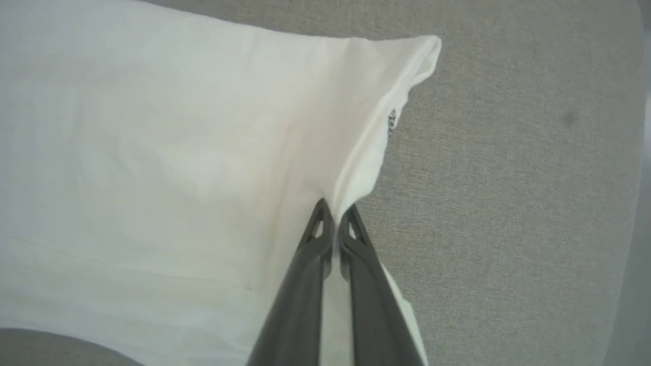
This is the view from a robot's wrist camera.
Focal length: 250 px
- depth reading for the garment at (153, 153): 13.5 centimetres
- depth reading for the spot at pixel (447, 296): 16.7 centimetres
- depth reading for the spot at pixel (162, 305): 14.2 centimetres
